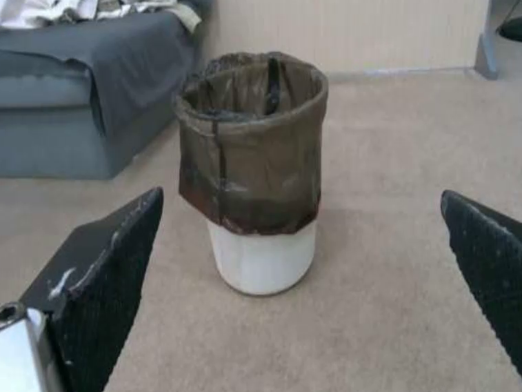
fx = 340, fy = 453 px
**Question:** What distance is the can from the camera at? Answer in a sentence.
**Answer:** The can is at a depth of 18.6 in.

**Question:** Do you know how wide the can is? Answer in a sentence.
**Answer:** The real-world width of the can is close to 9.1 in.

